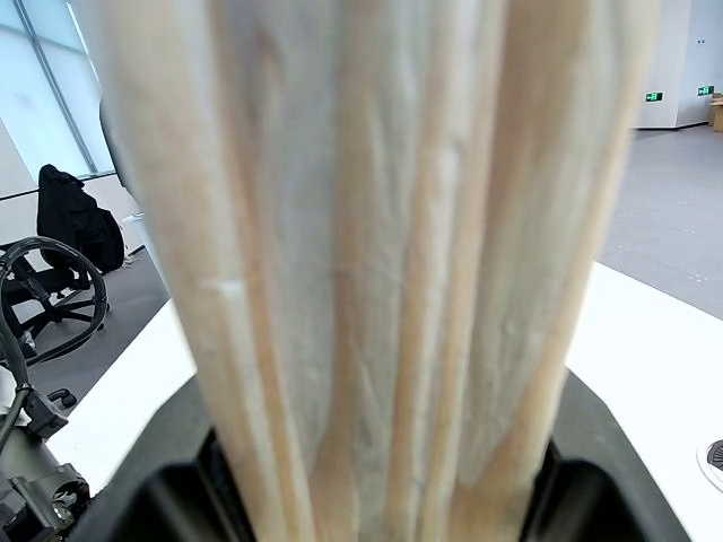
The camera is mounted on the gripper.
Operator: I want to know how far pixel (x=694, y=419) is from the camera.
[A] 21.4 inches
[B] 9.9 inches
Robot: [B] 9.9 inches
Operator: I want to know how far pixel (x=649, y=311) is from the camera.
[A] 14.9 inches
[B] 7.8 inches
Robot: [A] 14.9 inches
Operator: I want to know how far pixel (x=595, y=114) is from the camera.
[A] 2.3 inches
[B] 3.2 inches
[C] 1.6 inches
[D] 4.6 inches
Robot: [C] 1.6 inches
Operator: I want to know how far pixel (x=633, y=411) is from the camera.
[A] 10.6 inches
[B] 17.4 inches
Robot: [A] 10.6 inches
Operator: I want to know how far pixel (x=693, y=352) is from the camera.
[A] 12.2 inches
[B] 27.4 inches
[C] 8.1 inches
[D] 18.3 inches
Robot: [A] 12.2 inches
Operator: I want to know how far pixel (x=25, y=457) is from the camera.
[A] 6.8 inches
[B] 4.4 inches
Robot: [A] 6.8 inches
